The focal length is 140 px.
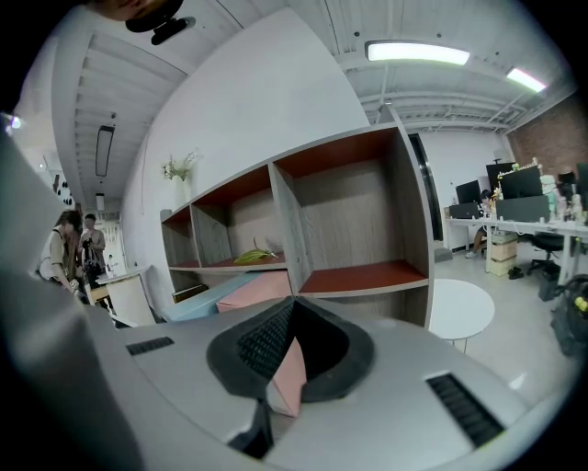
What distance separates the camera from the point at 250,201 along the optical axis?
1.422 ft

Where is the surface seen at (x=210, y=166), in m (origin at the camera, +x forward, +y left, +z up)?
(0.502, 0.371, 0.273)

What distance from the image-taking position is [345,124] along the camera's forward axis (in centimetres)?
31.8

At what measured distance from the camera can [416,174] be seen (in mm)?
181

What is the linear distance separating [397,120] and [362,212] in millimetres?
210

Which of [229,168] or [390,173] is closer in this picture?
[390,173]

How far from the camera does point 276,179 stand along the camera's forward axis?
0.26 metres

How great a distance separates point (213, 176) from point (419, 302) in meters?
0.78

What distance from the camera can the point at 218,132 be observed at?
47.9cm

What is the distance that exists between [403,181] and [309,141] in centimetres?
27.2

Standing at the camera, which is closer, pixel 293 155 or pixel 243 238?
pixel 293 155

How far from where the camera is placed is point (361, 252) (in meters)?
0.33

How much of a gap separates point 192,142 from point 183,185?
0.27 m

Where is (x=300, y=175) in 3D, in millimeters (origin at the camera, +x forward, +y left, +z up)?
(346, -8, 145)

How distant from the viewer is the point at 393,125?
178 mm

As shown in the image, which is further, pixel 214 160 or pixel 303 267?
pixel 214 160

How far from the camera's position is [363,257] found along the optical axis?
1.063 ft

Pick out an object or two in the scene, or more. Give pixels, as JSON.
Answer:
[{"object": "blue binder", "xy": [198, 300]}, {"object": "pink binder", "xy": [266, 287]}, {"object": "small round white table", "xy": [459, 308]}]
